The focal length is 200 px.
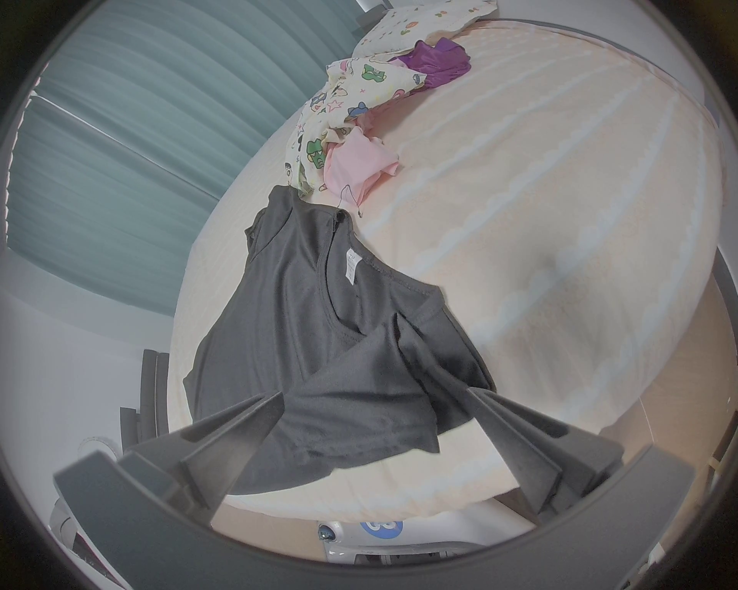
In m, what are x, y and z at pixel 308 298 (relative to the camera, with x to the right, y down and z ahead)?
(-0.069, 0.004, 0.224)

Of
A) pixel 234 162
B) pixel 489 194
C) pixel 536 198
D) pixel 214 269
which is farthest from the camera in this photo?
pixel 234 162

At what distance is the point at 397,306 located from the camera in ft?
0.54

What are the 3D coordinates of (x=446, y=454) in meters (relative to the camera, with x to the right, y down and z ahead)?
(0.054, 0.112, 0.111)

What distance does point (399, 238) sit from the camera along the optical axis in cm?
19.0

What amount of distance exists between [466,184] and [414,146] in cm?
10.6

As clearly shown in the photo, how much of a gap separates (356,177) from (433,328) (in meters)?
0.19

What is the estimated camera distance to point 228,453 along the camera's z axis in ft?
0.16

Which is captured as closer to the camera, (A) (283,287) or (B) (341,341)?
(B) (341,341)

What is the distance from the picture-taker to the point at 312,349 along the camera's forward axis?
0.638 feet

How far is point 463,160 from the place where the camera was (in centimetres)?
17.6

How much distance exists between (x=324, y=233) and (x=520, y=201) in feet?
0.72

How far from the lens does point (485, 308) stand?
12.9 centimetres

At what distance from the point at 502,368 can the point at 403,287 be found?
0.10m

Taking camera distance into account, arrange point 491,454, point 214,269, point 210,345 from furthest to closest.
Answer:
1. point 214,269
2. point 210,345
3. point 491,454

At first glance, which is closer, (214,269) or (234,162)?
(214,269)

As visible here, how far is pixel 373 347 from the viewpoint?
0.14 m

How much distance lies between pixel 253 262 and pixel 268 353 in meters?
0.18

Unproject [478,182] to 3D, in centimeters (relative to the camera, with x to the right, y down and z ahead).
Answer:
(10.5, -10.8, 16.1)

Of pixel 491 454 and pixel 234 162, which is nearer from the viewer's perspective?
pixel 491 454

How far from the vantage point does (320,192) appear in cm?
29.9

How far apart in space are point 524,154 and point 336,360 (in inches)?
10.50

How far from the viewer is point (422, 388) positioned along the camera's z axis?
0.12 m
